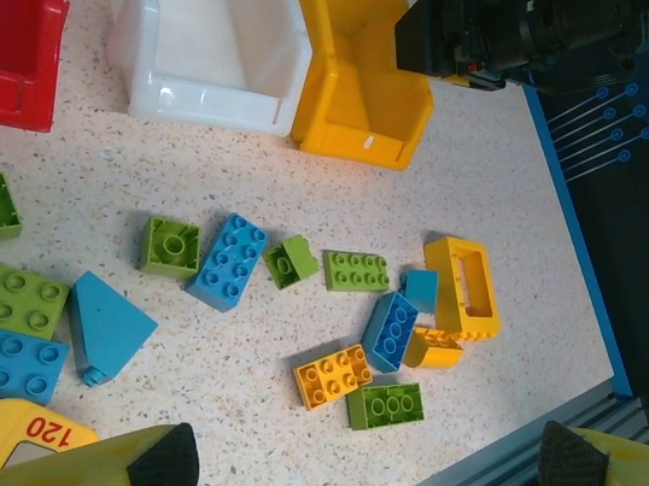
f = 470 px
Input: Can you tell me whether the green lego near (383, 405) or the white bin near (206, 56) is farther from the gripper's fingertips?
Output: The white bin
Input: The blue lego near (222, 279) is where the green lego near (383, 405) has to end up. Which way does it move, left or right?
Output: Left
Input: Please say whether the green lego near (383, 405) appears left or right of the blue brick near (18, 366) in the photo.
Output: Right
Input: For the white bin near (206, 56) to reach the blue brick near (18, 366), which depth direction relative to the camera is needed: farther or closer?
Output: Closer
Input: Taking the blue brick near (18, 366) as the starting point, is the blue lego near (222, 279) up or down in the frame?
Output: Up
